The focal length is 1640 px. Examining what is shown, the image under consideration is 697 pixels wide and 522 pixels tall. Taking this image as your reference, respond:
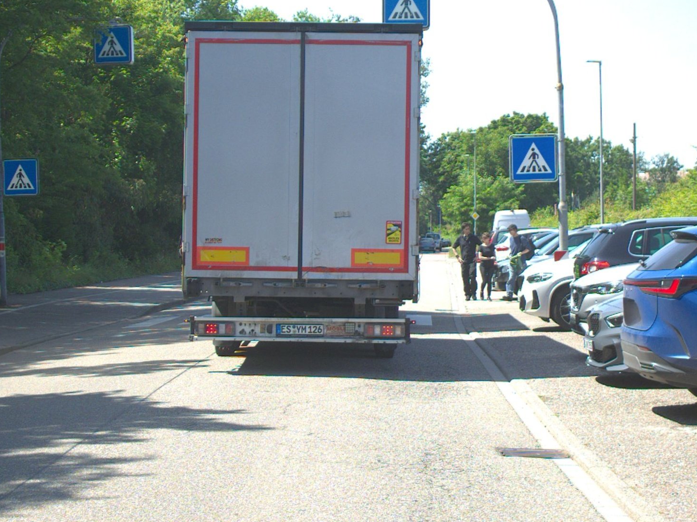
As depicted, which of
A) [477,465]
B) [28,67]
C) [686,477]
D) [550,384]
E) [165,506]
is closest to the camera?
[165,506]

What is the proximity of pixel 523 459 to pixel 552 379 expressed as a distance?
5.87 meters

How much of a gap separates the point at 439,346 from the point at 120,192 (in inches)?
1442

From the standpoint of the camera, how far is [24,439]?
40.1 ft

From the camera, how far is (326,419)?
13.5 metres

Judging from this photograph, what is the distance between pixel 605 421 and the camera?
44.4 feet

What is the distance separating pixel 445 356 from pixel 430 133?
4.44 metres

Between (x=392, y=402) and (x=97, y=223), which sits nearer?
(x=392, y=402)

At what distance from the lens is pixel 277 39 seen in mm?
17136

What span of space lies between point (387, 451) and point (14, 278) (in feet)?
102

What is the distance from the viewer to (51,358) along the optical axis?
21.2m

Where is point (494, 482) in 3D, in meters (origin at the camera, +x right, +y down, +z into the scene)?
(0.92, 1.39, 10.35)

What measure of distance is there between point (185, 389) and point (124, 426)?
3.17 m

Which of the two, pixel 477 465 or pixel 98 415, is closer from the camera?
pixel 477 465

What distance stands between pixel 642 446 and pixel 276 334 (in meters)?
6.31

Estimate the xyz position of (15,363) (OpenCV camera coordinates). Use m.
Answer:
(-4.27, 1.31, 20.95)

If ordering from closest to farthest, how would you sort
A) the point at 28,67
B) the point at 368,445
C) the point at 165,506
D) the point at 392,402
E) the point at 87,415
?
1. the point at 165,506
2. the point at 368,445
3. the point at 87,415
4. the point at 392,402
5. the point at 28,67

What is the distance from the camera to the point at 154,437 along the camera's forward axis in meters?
12.1

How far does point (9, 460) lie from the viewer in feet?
36.2

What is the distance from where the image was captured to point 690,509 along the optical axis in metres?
9.20

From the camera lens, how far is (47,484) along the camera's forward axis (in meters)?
9.78

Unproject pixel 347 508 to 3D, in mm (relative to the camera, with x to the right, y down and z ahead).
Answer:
(-5, 1375, 9132)

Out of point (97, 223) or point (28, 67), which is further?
point (97, 223)
